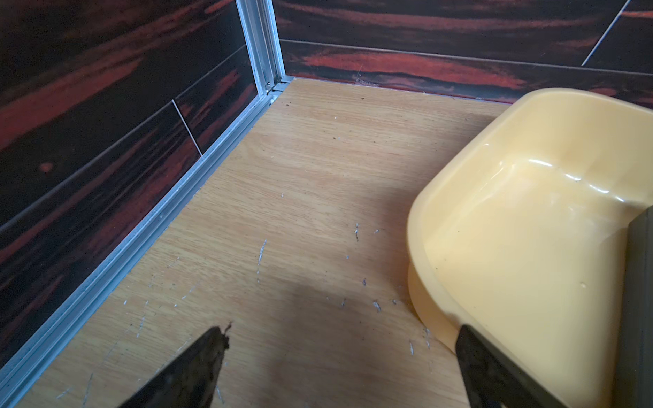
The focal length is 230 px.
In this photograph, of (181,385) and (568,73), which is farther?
(568,73)

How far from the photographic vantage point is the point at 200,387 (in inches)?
3.27

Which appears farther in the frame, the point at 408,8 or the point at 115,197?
the point at 408,8

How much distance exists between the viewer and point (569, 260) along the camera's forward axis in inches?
6.89

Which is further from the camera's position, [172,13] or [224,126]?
[224,126]

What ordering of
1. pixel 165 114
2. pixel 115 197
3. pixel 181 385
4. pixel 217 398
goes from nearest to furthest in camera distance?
pixel 181 385, pixel 217 398, pixel 115 197, pixel 165 114

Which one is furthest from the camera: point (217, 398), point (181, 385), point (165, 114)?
point (165, 114)

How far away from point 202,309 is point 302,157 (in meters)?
0.17

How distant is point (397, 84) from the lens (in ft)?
1.19

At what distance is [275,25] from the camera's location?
36.4cm

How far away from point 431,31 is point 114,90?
1.189 ft

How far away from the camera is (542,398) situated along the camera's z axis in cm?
5.8

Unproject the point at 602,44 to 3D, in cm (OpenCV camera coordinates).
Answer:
(31.8, -17.3, 25.8)

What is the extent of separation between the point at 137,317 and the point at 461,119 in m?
0.39

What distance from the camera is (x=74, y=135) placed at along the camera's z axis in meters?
0.21

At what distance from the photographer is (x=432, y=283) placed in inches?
4.14

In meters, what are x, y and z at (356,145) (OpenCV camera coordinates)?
(0.038, -0.066, 0.283)

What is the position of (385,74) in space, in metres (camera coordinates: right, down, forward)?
(0.091, -0.187, 0.359)

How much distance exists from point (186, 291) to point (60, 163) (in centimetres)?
14.8

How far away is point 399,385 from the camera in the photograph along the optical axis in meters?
0.14

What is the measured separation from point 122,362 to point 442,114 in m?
0.40

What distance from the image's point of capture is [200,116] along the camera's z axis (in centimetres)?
32.1

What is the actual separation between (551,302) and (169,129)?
394 mm
